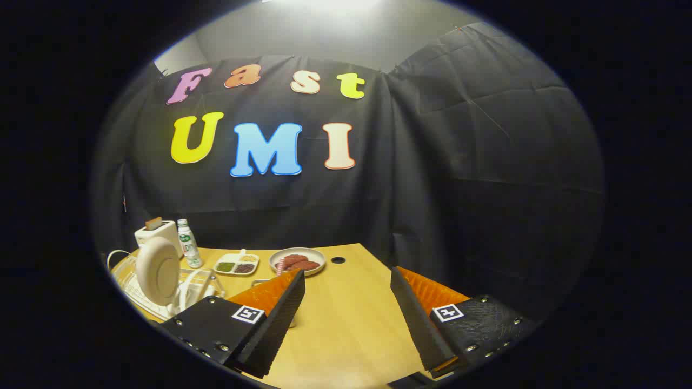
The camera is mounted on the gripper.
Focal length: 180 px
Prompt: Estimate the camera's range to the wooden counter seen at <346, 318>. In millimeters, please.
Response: The wooden counter seen at <346, 318> sits about 257 mm away.

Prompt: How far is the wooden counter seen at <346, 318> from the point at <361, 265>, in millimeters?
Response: approx 230 mm

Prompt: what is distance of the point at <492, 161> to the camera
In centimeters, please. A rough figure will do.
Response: 59 cm from the camera.

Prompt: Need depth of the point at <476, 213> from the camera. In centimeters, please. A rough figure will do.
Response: It's 66 cm away.

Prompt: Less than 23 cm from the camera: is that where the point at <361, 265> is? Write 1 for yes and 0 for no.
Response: 0

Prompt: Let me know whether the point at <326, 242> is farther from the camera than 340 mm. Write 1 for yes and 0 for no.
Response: 1

